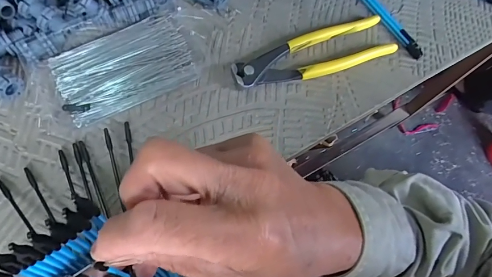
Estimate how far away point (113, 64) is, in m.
0.330
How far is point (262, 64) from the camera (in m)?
0.345
